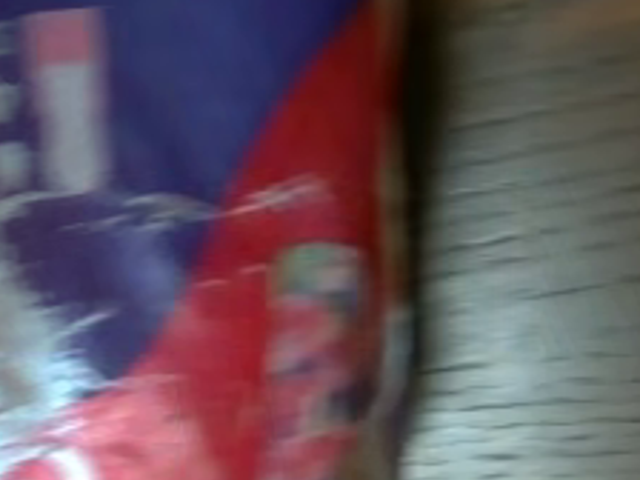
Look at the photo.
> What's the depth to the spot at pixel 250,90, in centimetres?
approx. 9.5 cm
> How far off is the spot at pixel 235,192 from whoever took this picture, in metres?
approx. 0.098 m
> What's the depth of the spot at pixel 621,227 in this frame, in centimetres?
approx. 13.8 cm
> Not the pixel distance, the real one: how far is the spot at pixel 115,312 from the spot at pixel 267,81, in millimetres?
approx. 31 mm
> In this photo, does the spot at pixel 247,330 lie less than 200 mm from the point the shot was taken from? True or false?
true
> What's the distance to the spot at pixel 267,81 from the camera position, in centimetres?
approx. 9.5 cm
